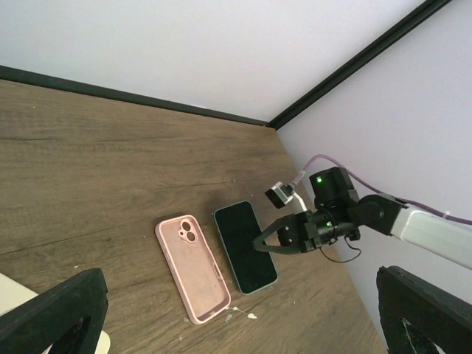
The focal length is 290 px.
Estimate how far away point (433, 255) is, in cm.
70.9
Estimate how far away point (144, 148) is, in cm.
48.0
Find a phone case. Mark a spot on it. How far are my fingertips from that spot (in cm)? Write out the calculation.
Where the fingertips would meet: pixel (240, 284), depth ≈ 9.5 cm
Phone case: pixel (195, 272), depth ≈ 42.8 cm
Forward = object depth - fingertip depth = 42.8 - 9.5 = 33.3 cm
Right of the fingertips ≈ -6.5 cm
Down from the fingertips ≈ 10.3 cm
Distance = √(forward² + right² + down²) = √(33.3² + (-6.5)² + 10.3²) = 35.5 cm
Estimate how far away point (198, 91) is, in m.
0.64
